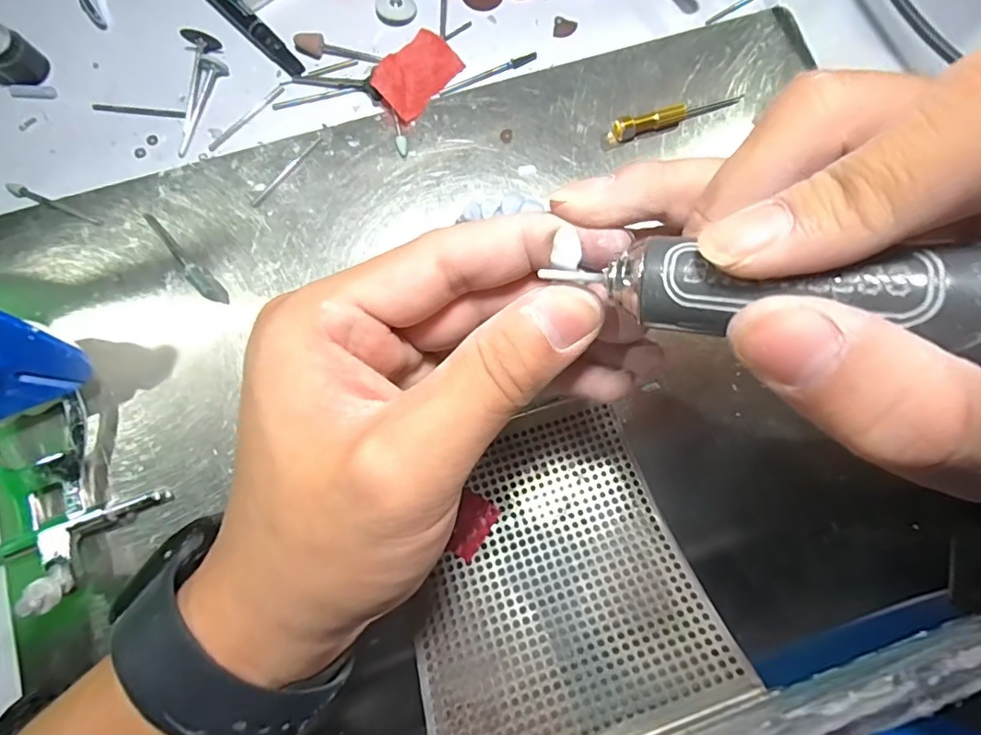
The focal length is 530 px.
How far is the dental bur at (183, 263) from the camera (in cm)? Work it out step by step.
Opposite edges: (143, 217), (229, 303)
Real size parallel to the image plane ≈ 5.2 cm
Size in the image = √((229 - 143)² + (303 - 217)²) = 122 px
Depth = focal length · real size / size in the image = 530 · 5.2 / 122 = 22.6 cm
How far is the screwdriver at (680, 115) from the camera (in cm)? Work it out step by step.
Opposite edges: (607, 138), (740, 97)
Real size parallel to the image plane ≈ 6.5 cm
Size in the image = √((740 - 607)² + (138 - 97)²) = 139 px
Depth = focal length · real size / size in the image = 530 · 6.5 / 139 = 24.8 cm
